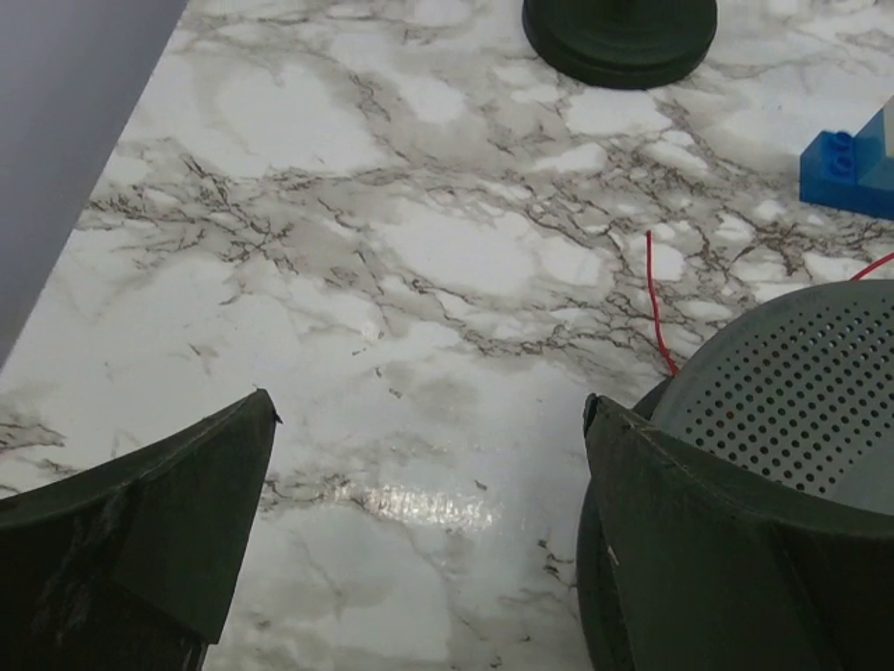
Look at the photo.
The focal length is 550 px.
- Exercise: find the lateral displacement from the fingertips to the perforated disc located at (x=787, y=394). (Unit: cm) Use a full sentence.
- For the fingers to line up with the perforated disc located at (x=787, y=394), the hand should shift 11.3 centimetres right.
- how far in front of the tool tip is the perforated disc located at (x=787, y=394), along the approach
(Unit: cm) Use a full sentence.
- The gripper's remaining advance to be level with the perforated disc located at (x=787, y=394) is 1.6 centimetres.
